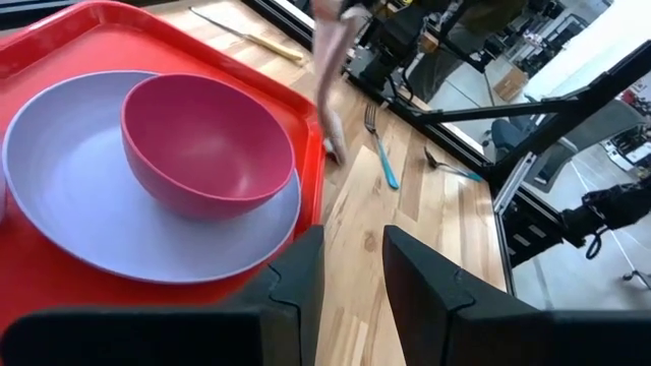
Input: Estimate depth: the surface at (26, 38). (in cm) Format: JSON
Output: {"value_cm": 33.4}
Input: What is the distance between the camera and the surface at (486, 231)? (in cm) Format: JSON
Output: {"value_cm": 62.4}
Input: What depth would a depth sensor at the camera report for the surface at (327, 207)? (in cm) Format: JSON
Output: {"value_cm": 43.7}
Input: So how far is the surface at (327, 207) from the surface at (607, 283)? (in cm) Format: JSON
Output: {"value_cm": 378.7}
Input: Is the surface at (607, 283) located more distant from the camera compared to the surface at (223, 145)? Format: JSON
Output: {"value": true}
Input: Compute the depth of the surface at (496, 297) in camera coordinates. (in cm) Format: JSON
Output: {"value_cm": 6.1}
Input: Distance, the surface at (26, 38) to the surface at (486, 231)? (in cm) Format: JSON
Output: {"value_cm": 71.5}
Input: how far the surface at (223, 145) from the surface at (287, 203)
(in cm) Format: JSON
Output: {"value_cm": 9.3}
